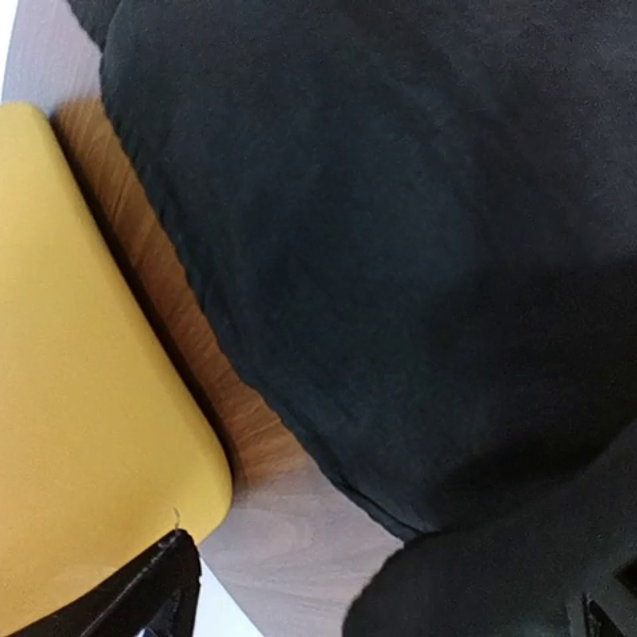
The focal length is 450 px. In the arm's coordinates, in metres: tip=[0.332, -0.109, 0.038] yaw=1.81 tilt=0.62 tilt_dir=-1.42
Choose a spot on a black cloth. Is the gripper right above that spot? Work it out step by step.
Black cloth: pixel (479, 232)
Going straight down, the gripper lands at: (440, 500)
Gap right in the picture ≈ 0.005 m
Gap up in the picture ≈ 0.072 m
Picture right, in the arm's axes = (cos(yaw), sin(yaw)) = (cos(1.81), sin(1.81)) = (-0.237, 0.972)
Picture up, in the arm's axes = (-sin(yaw), cos(yaw)) = (-0.972, -0.237)
Move = gap right × picture right + gap up × picture up = 0.005 × (-0.237, 0.972) + 0.072 × (-0.972, -0.237) = (-0.071, -0.012) m
New position = tip + move = (0.332, -0.109) + (-0.071, -0.012) = (0.261, -0.121) m
Length of the move = √((-0.071)² + (-0.012)²) = 0.072 m
Lined up (within 0.02 m)? 0.072 ≥ 0.02, so no
